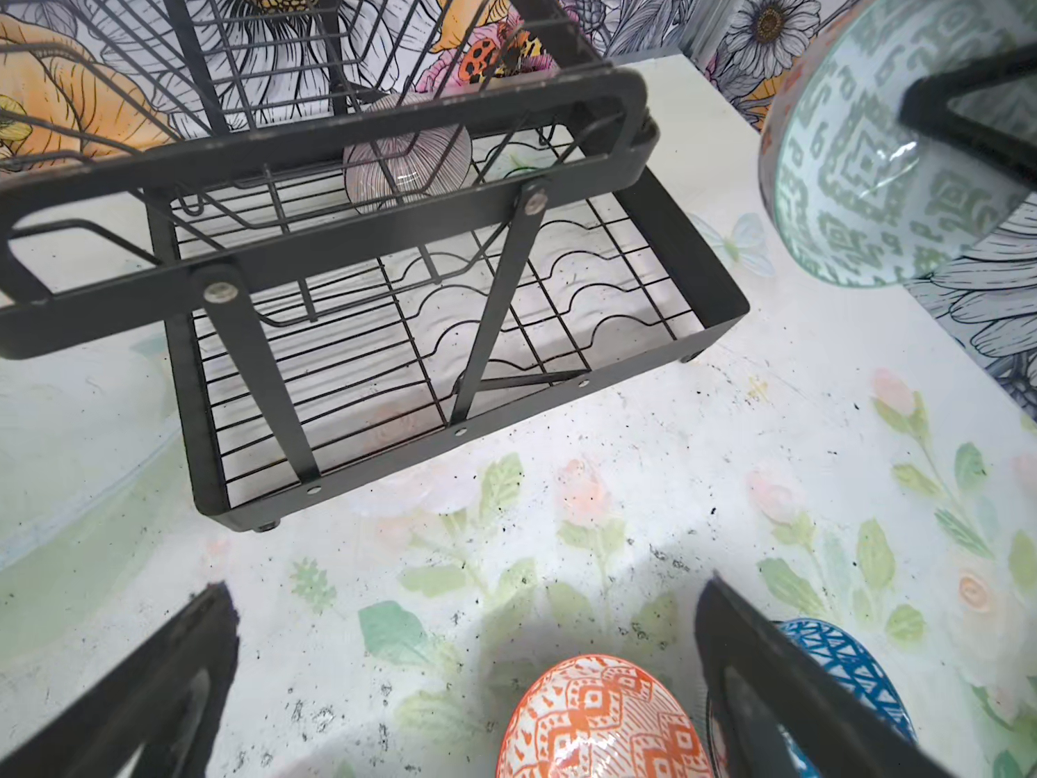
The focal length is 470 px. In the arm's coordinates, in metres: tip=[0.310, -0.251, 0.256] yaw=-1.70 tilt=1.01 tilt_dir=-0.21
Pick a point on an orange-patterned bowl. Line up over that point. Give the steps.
Orange-patterned bowl: pixel (598, 721)
Where the gripper would land: (414, 636)
Offset right in the image ≈ 0.113 m
Offset up in the image ≈ -0.042 m
Image right, in the arm's axes = (cos(yaw), sin(yaw)) = (cos(-1.70), sin(-1.70)) = (-0.129, -0.992)
Image up, in the arm's axes = (-sin(yaw), cos(yaw)) = (0.992, -0.129)
Move = offset right * image right + offset up * image up = 0.113 * (-0.129, -0.992) + (-0.042) * (0.992, -0.129) = (-0.056, -0.107) m
Target = tip + move = (0.310, -0.251) + (-0.056, -0.107) = (0.254, -0.358) m
Length of the move = sqrt((-0.056)^2 + (-0.107)^2) = 0.121 m
Lined up before moving (within 0.02 m)? 0.121 >= 0.02, so no
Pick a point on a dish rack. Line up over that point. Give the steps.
Dish rack: pixel (381, 327)
Where the gripper would land: (414, 636)
Offset right in the image ≈ -0.039 m
Offset up in the image ≈ 0.209 m
Image right, in the arm's axes = (cos(yaw), sin(yaw)) = (cos(-1.70), sin(-1.70)) = (-0.129, -0.992)
Image up, in the arm's axes = (-sin(yaw), cos(yaw)) = (0.992, -0.129)
Move = offset right * image right + offset up * image up = -0.039 * (-0.129, -0.992) + 0.209 * (0.992, -0.129) = (0.212, 0.012) m
Target = tip + move = (0.310, -0.251) + (0.212, 0.012) = (0.522, -0.239) m
Length of the move = sqrt(0.212^2 + 0.012^2) = 0.212 m
Lined up before moving (within 0.02 m)? 0.212 >= 0.02, so no
